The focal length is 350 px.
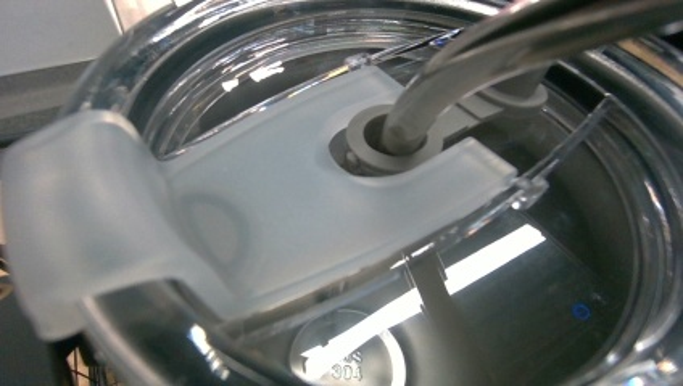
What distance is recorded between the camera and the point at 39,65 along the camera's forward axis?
51.25 inches

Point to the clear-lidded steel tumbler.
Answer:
(485, 307)
